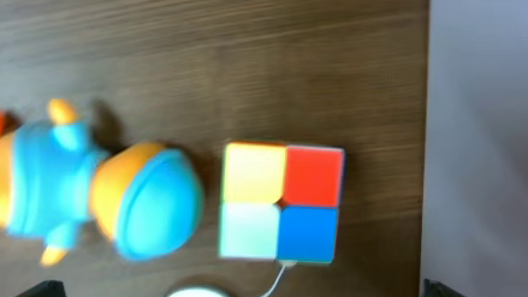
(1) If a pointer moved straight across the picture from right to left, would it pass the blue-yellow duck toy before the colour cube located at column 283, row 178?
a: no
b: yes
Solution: a
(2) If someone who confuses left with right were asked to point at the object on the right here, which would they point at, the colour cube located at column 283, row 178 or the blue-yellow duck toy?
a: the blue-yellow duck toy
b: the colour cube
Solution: a
